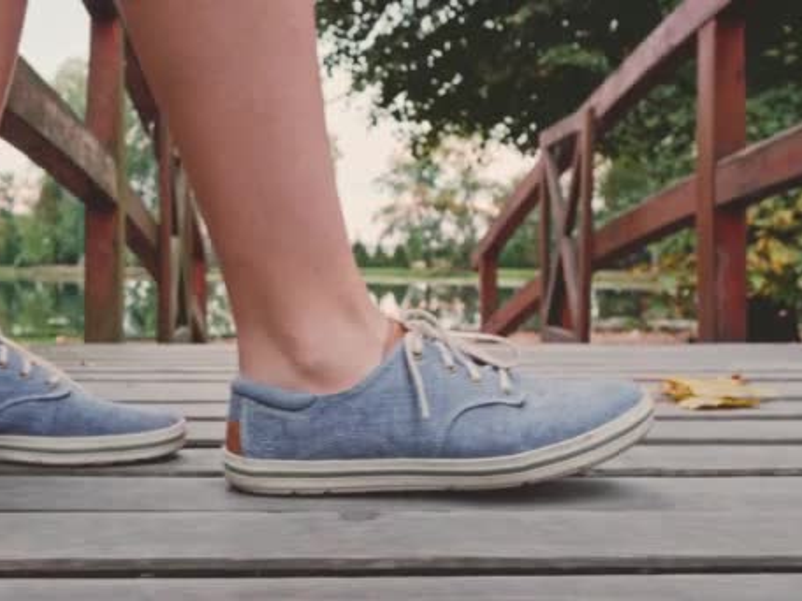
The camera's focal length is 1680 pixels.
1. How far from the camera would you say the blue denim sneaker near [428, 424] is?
1.099m
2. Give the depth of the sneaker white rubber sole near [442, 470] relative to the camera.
1.090m
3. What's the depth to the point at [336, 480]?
1.094m
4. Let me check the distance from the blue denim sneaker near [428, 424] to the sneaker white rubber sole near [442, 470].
0.032m
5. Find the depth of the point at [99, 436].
1.152m
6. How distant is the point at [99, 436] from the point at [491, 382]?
0.269m
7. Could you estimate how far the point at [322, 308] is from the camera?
1.101m
